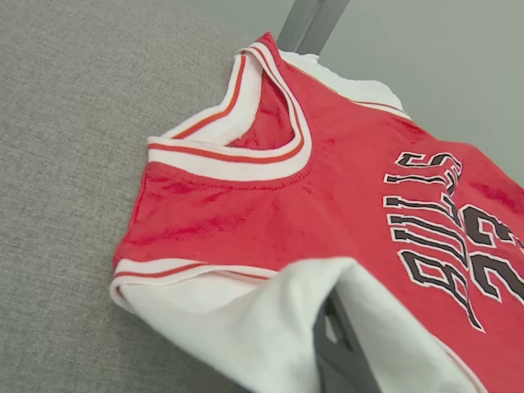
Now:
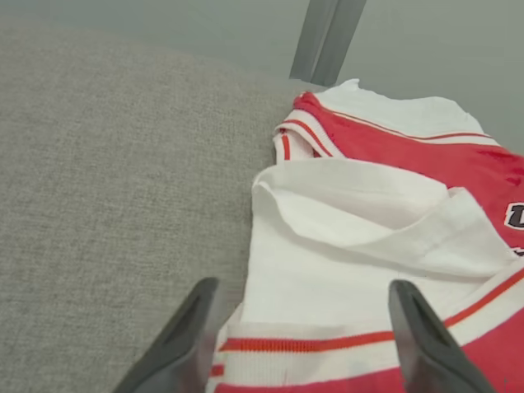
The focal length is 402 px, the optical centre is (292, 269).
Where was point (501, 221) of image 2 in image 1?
[393, 161]
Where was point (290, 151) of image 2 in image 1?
[244, 67]
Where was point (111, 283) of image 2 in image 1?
[94, 97]
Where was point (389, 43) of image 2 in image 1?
[360, 50]
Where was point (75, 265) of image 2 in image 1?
[70, 81]
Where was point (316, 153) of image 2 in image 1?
[265, 73]
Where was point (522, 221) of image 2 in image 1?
[408, 163]
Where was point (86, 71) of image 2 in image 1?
out of view
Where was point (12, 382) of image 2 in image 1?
[18, 122]
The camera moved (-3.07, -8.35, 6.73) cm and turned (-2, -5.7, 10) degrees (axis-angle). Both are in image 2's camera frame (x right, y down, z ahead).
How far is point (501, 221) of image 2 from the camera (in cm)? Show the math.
In image 1: (393, 161)
Lens distortion: small
Without the rotation = (393, 161) rotated by (2, 5.7, -10) degrees = (415, 122)
Disparity in y = 122 - 221 = -99 px
Pixels from centre = 122 - 269 = -147 px
Depth = (focal length * move down - pixels from centre * move ahead) / disparity = (402 * (-8.35) - (-147) * 6.73) / (-99) = (-3356.7 - (-989.31)) / (-99) = -2367.39 / (-99) = 23.9 cm
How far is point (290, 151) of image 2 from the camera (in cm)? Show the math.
In image 1: (244, 67)
Lens distortion: small
Without the rotation = (244, 67) rotated by (2, 5.7, -10) degrees = (248, 60)
Disparity in y = 60 - 151 = -91 px
Pixels from centre = 60 - 269 = -209 px
Depth = (focal length * move down - pixels from centre * move ahead) / disparity = (402 * (-8.35) - (-209) * 6.73) / (-91) = (-3356.7 - (-1406.57)) / (-91) = -1950.13 / (-91) = 21.4 cm
